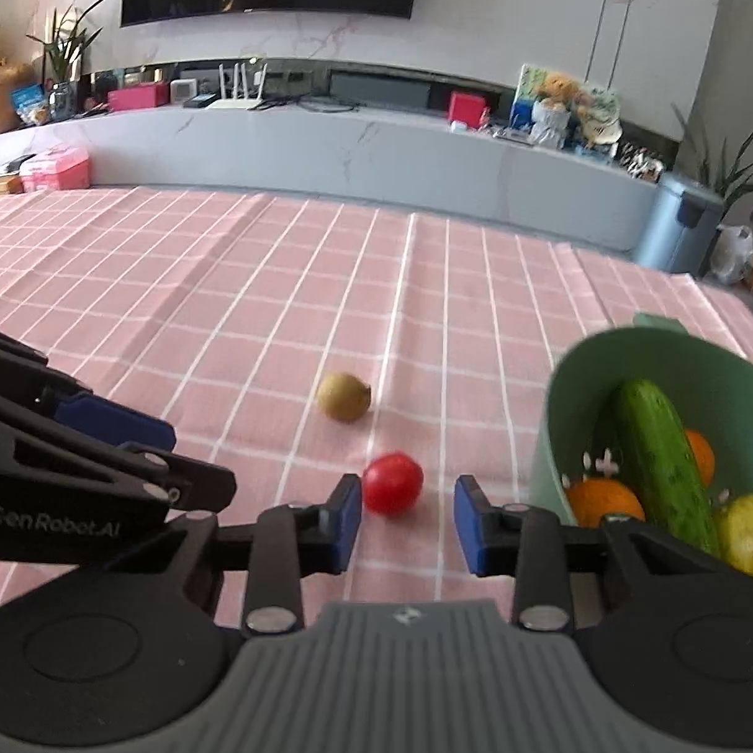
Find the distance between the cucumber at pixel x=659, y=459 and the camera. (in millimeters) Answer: Looks like 181 mm.
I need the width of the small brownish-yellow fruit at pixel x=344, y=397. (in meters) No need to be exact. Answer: Roughly 0.03 m.
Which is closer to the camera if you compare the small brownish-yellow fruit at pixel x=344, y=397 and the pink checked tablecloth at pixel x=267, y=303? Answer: Going with the small brownish-yellow fruit.
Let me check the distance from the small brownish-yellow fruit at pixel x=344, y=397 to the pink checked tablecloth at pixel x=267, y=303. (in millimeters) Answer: Estimated: 125 mm.
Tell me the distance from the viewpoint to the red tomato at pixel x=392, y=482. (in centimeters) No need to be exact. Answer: Its depth is about 19 cm.
